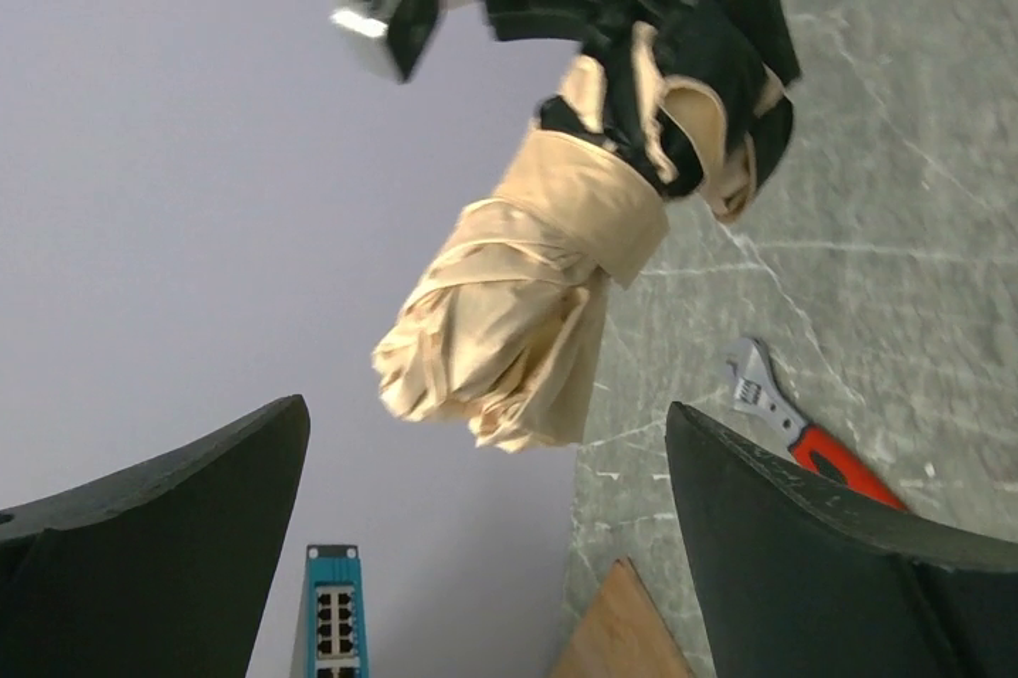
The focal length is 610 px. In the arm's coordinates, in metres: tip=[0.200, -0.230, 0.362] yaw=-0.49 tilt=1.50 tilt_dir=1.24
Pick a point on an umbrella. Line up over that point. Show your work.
Umbrella: at (485, 353)
Going straight down, the gripper lands: right of the picture
Gap right in the picture: about -0.019 m
Gap up in the picture: about 0.027 m
Picture right, in the arm's axes = (cos(yaw), sin(yaw)) = (cos(-0.49), sin(-0.49)) = (0.882, -0.471)
Picture up, in the arm's axes = (-sin(yaw), cos(yaw)) = (0.471, 0.882)
Move = gap right * picture right + gap up * picture up = -0.019 * (0.882, -0.471) + 0.027 * (0.471, 0.882) = (-0.004, 0.033) m
Target = tip + move = (0.200, -0.230) + (-0.004, 0.033) = (0.196, -0.197) m
Distance to move = sqrt((-0.004)^2 + 0.033^2) = 0.033 m
Lined up to begin with (within 0.02 m)? 0.033 >= 0.02, so no
